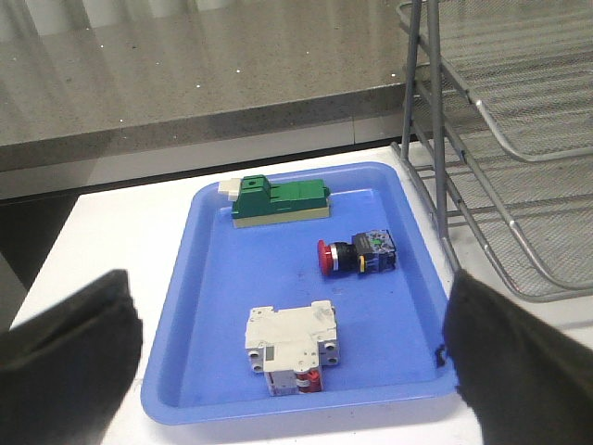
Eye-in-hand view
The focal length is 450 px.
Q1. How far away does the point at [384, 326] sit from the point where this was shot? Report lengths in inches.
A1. 16 inches

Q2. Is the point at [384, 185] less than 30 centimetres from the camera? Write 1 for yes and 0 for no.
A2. 0

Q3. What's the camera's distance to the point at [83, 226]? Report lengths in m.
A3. 0.61 metres

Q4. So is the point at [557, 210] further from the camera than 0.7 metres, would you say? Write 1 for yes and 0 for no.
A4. 0

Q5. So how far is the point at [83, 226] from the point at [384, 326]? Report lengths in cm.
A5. 42 centimetres

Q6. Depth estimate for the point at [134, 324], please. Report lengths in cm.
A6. 9 centimetres

